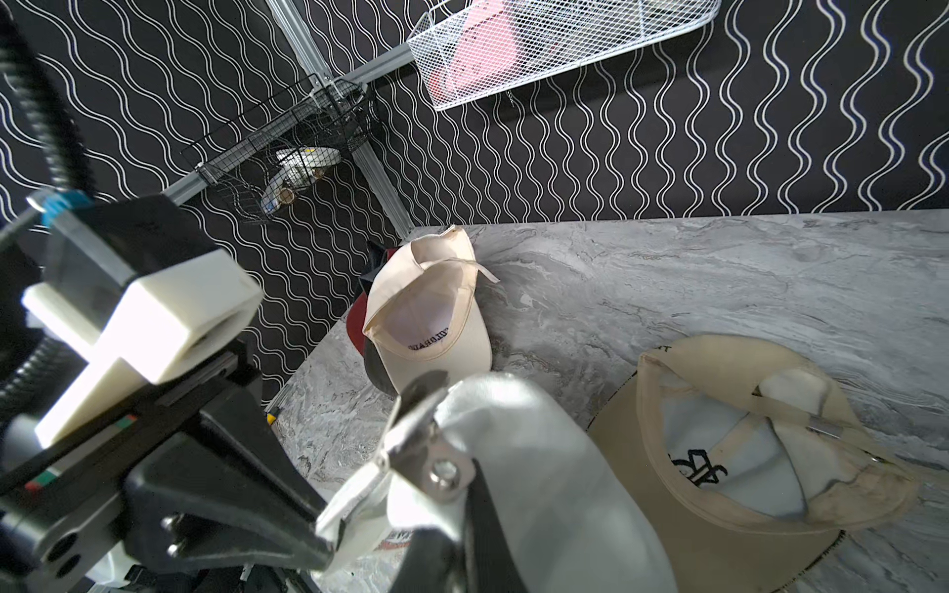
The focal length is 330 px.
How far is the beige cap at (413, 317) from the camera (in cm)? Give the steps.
Physical span ≈ 18.0 cm
Edges: (365, 334), (473, 297)
Apparent span = √((473 − 365)² + (334 − 297)²) = 114 px
Depth = focal length × physical span / apparent span = 330 × 18.0 / 114 = 52.1 cm
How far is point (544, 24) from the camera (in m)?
0.429
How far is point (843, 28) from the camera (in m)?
0.418
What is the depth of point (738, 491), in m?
0.328
